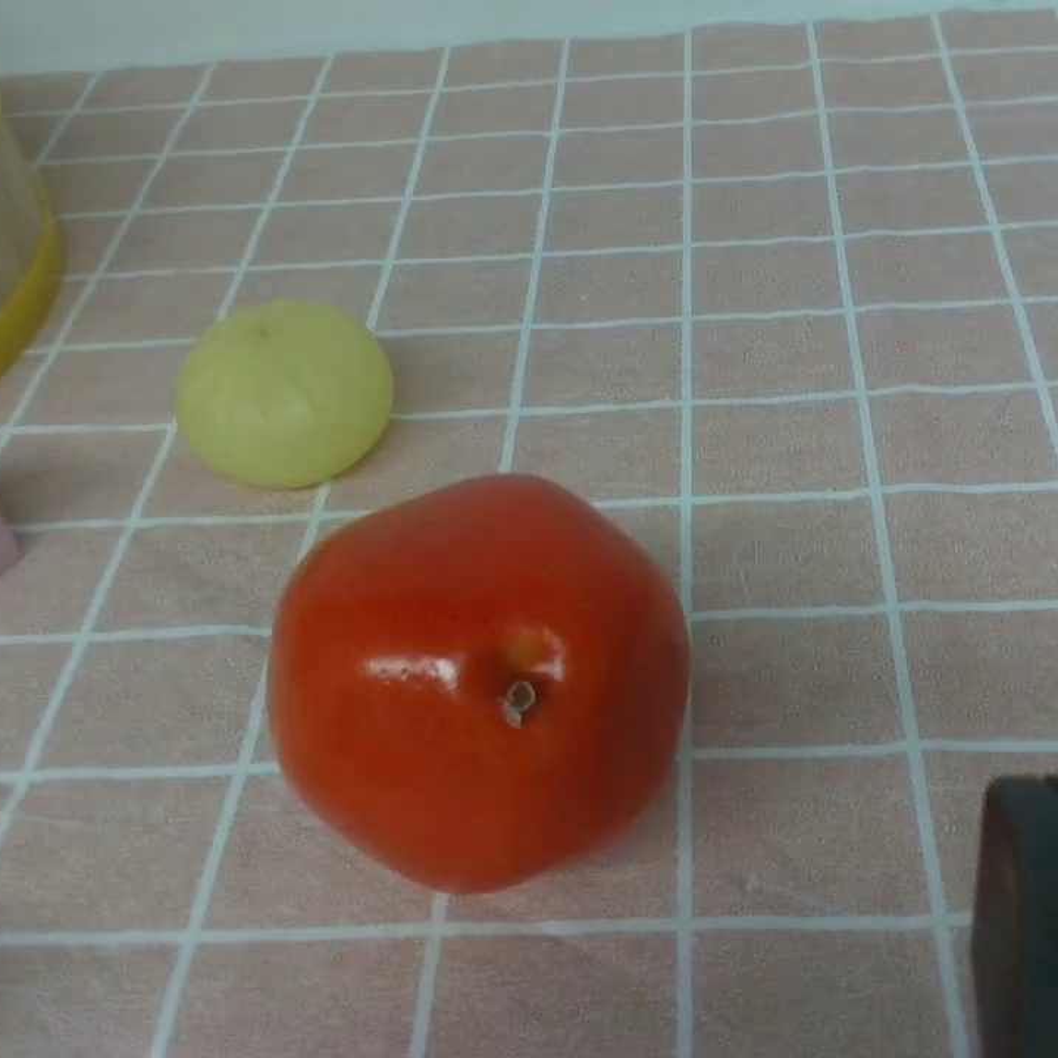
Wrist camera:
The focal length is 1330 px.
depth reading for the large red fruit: 9 inches.
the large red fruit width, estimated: 3 inches.
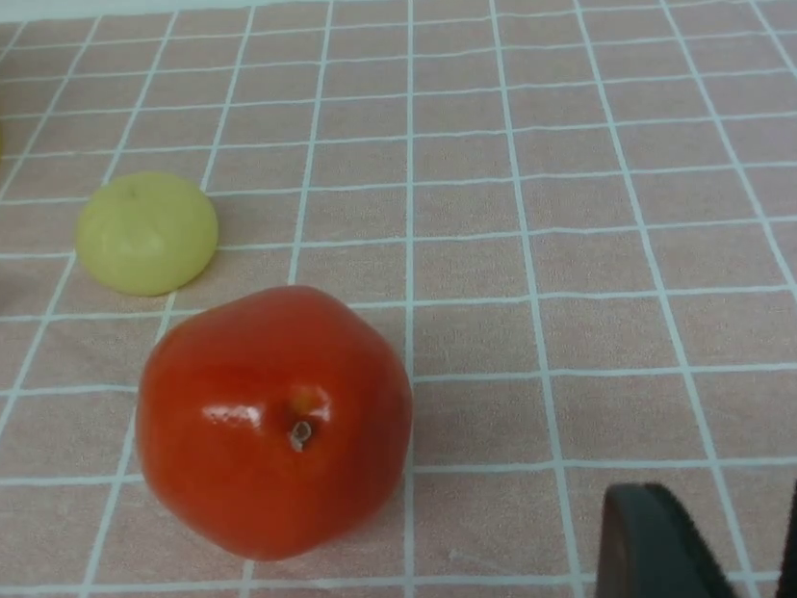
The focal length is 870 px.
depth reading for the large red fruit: 9 inches.
